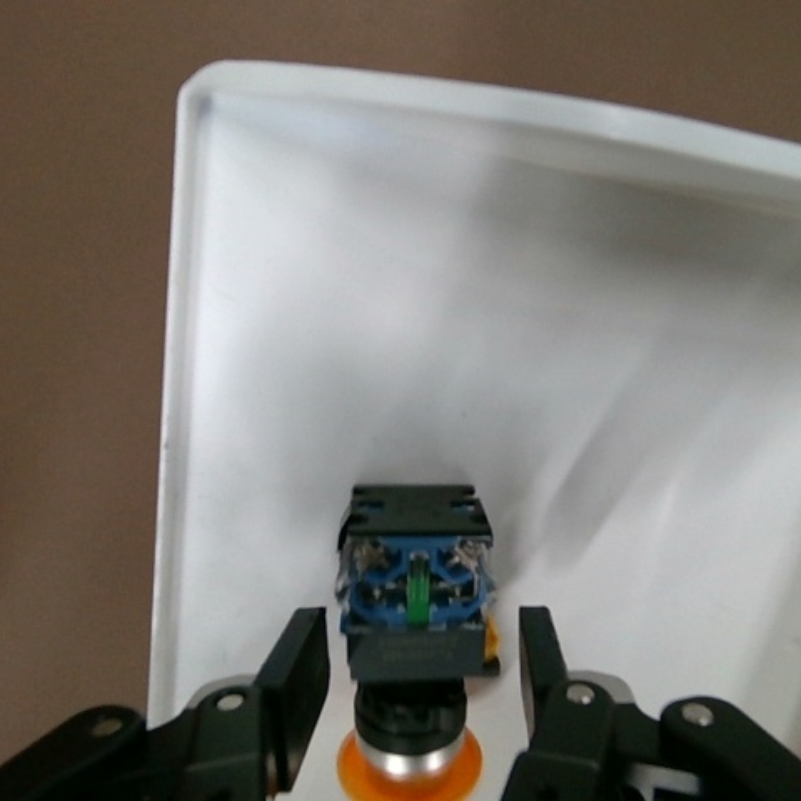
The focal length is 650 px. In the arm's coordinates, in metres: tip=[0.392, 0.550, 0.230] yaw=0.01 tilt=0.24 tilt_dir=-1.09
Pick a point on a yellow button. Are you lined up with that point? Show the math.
Yellow button: at (411, 609)
Going straight down, the gripper lands at: (421, 638)
Offset right in the image: about -0.002 m
Offset up in the image: about 0.012 m
Image right, in the arm's axes = (cos(yaw), sin(yaw)) = (cos(0.01), sin(0.01)) = (1.000, 0.010)
Image up, in the arm's axes = (-sin(yaw), cos(yaw)) = (-0.010, 1.000)
Move = offset right * image right + offset up * image up = -0.002 * (1.000, 0.010) + 0.012 * (-0.010, 1.000) = (-0.002, 0.012) m
Goal = tip + move = (0.392, 0.550) + (-0.002, 0.012) = (0.390, 0.562) m
Length of the move = sqrt((-0.002)^2 + 0.012^2) = 0.012 m
Lined up (within 0.02 m)? 0.012 < 0.02, so yes
